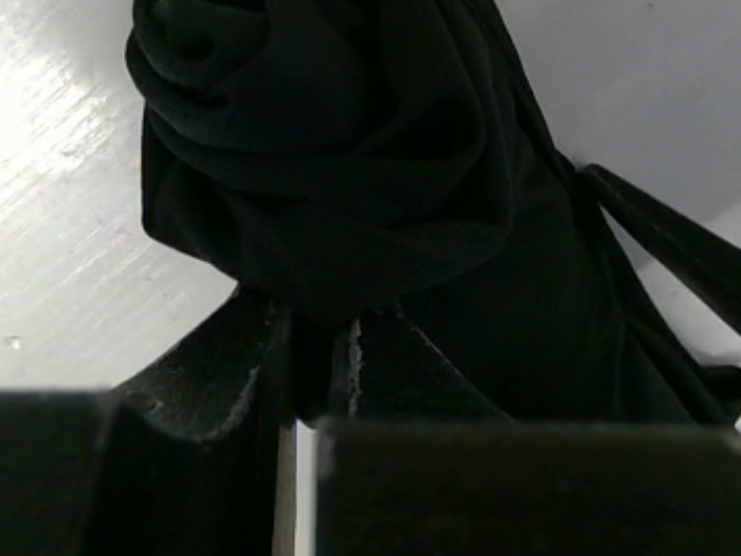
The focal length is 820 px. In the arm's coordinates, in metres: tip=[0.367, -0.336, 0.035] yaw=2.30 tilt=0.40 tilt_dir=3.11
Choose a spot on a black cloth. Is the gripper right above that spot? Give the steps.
Black cloth: pixel (351, 154)
Spot straight below the gripper: (304, 184)
Offset right in the image ≈ -0.001 m
Offset up in the image ≈ 0.036 m
Image right, in the arm's axes = (cos(yaw), sin(yaw)) = (cos(2.30), sin(2.30)) = (-0.666, 0.746)
Image up, in the arm's axes = (-sin(yaw), cos(yaw)) = (-0.746, -0.666)
Move = offset right × image right + offset up × image up = -0.001 × (-0.666, 0.746) + 0.036 × (-0.746, -0.666) = (-0.026, -0.025) m
New position = tip + move = (0.367, -0.336) + (-0.026, -0.025) = (0.341, -0.361) m
Length of the move = √((-0.026)² + (-0.025)²) = 0.036 m
Lined up (within 0.02 m)? 0.036 ≥ 0.02, so no
